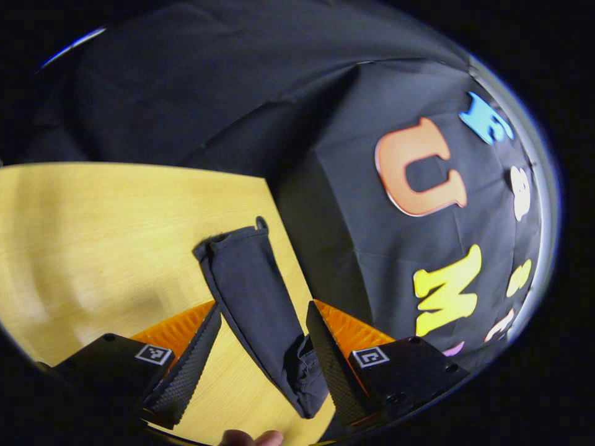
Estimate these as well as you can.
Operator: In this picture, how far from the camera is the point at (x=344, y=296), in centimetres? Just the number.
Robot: 61.2
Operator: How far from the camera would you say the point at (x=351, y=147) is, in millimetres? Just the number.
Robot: 552
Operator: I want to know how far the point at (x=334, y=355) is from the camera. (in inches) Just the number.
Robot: 3.0
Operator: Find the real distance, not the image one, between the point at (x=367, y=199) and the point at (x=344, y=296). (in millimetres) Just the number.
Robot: 360
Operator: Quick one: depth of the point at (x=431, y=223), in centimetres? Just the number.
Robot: 53.1
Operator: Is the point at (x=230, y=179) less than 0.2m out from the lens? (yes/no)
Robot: No
